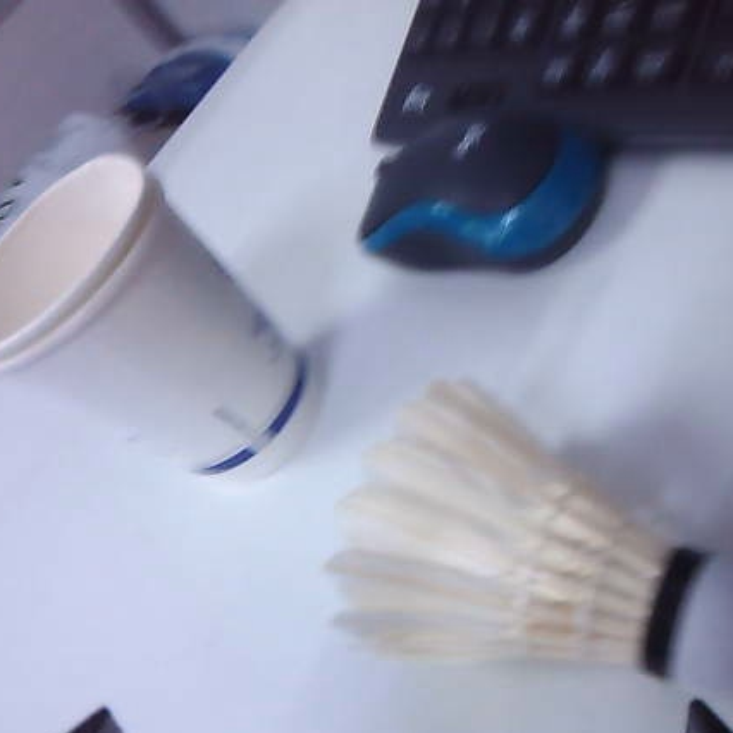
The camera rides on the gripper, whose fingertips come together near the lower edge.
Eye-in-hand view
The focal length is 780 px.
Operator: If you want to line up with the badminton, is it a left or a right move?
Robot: That's right.
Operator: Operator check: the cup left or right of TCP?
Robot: It's left for the cup.
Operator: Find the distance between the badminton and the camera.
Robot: Estimated at 152 millimeters.
